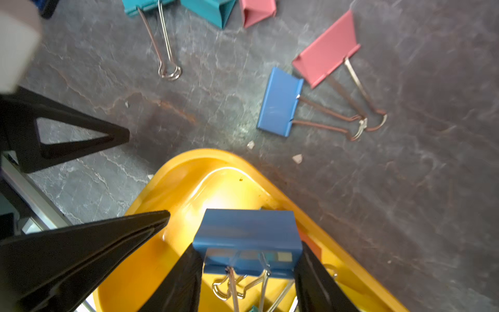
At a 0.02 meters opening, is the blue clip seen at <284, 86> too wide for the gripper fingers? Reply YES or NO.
YES
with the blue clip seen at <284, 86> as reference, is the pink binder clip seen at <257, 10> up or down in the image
up
